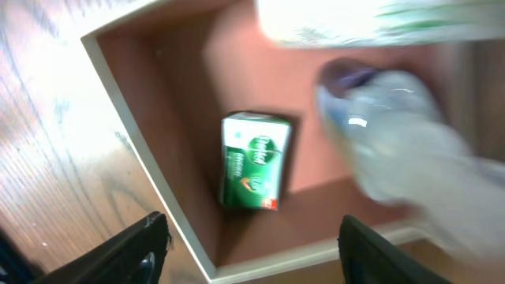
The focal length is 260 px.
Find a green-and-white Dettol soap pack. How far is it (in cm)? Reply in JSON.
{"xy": [256, 132], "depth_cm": 21.7}
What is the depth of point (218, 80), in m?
0.23
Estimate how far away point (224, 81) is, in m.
0.23
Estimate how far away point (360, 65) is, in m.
0.22
